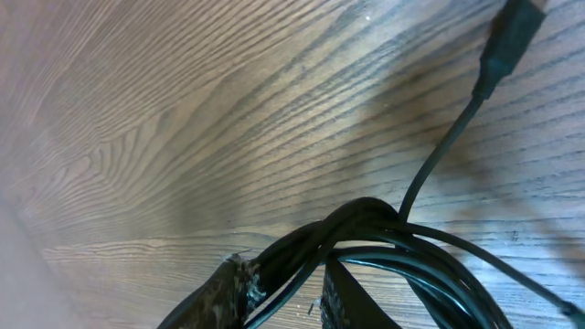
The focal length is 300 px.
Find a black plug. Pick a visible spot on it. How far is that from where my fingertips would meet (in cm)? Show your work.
Where the fingertips would meet: pixel (289, 271), depth ≈ 9.5 cm
Black plug: pixel (518, 19), depth ≈ 11.9 cm
Forward = object depth − fingertip depth = 11.9 − 9.5 = 2.4 cm
Right of the fingertips ≈ 9.3 cm
Down from the fingertips ≈ -9.3 cm
Distance = √(forward² + right² + down²) = √(2.4² + 9.3² + (-9.3)²) = 13.4 cm
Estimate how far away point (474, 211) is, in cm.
15.9
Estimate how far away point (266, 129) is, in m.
0.21
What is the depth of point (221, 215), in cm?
27.4
